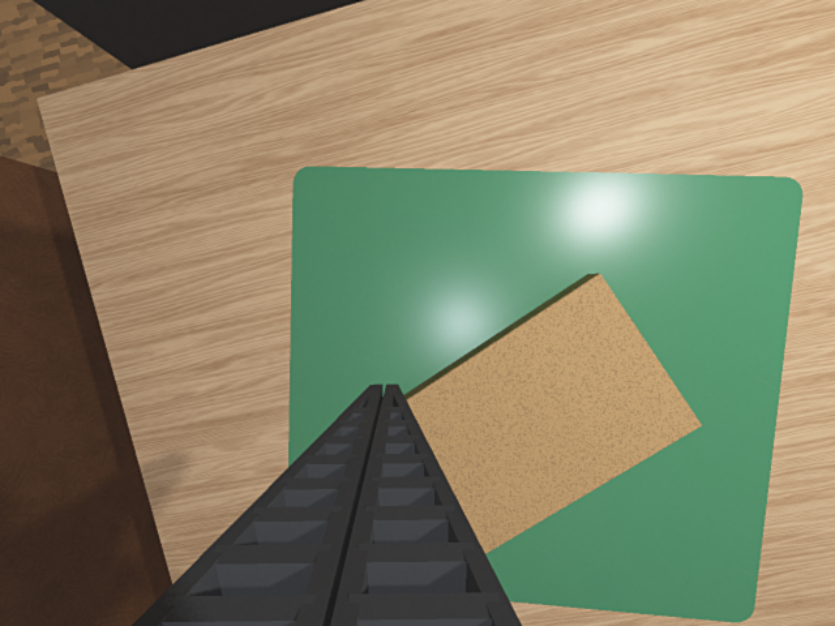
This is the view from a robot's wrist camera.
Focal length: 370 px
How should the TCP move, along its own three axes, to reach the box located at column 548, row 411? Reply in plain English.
Head 0.120 m to the right, 0.109 m down and 0.169 m forward.
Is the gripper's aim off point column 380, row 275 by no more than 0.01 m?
no
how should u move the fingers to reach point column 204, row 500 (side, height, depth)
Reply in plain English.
The fingertips need to go 0.199 m to the left, 0.223 m down and 0.196 m forward.
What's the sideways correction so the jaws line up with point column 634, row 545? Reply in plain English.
My estimate is 0.210 m to the right.
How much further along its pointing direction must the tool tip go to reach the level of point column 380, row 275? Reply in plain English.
0.232 m or so.
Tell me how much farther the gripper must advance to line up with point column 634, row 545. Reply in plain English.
That'd be 0.161 m.
